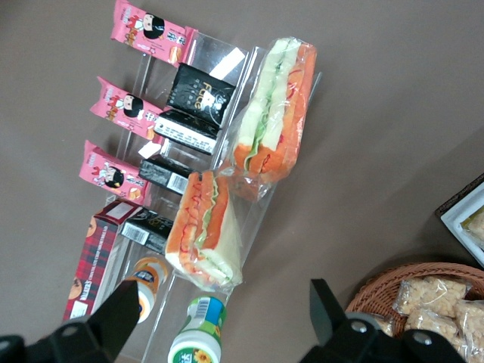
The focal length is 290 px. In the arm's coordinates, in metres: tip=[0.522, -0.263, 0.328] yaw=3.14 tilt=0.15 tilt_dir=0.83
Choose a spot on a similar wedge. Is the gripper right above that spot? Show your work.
Similar wedge: pixel (206, 235)
Where the gripper would land: (260, 165)
Error right in the picture ~ -0.035 m
Error up in the picture ~ -0.016 m
Picture right, in the arm's axes = (cos(yaw), sin(yaw)) = (cos(3.14), sin(3.14)) = (-1.000, 0.002)
Picture up, in the arm's axes = (-sin(yaw), cos(yaw)) = (-0.002, -1.000)
Move = error right * picture right + error up * picture up = -0.035 * (-1.000, 0.002) + (-0.016) * (-0.002, -1.000) = (0.035, 0.016) m
Goal = tip + move = (0.522, -0.263) + (0.035, 0.016) = (0.557, -0.247) m
Distance to move = sqrt(0.035**2 + 0.016**2) = 0.038 m
Lined up (within 0.02 m)? 0.038 >= 0.02, so no
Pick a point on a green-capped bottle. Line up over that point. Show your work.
Green-capped bottle: pixel (197, 342)
Where the gripper would land: (260, 165)
Error right in the picture ~ -0.055 m
Error up in the picture ~ -0.143 m
Picture right, in the arm's axes = (cos(yaw), sin(yaw)) = (cos(3.14), sin(3.14)) = (-1.000, 0.002)
Picture up, in the arm's axes = (-sin(yaw), cos(yaw)) = (-0.002, -1.000)
Move = error right * picture right + error up * picture up = -0.055 * (-1.000, 0.002) + (-0.143) * (-0.002, -1.000) = (0.055, 0.143) m
Goal = tip + move = (0.522, -0.263) + (0.055, 0.143) = (0.577, -0.120) m
Distance to move = sqrt(0.055**2 + 0.143**2) = 0.153 m
Already lined up (within 0.02 m)? 0.153 >= 0.02, so no
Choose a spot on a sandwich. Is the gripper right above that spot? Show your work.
Sandwich: pixel (273, 106)
Where the gripper would land: (260, 165)
Error right in the picture ~ 0.024 m
Error up in the picture ~ 0.092 m
Picture right, in the arm's axes = (cos(yaw), sin(yaw)) = (cos(3.14), sin(3.14)) = (-1.000, 0.002)
Picture up, in the arm's axes = (-sin(yaw), cos(yaw)) = (-0.002, -1.000)
Move = error right * picture right + error up * picture up = 0.024 * (-1.000, 0.002) + 0.092 * (-0.002, -1.000) = (-0.024, -0.092) m
Goal = tip + move = (0.522, -0.263) + (-0.024, -0.092) = (0.498, -0.355) m
Distance to move = sqrt((-0.024)**2 + (-0.092)**2) = 0.095 m
Lined up (within 0.02 m)? 0.095 >= 0.02, so no
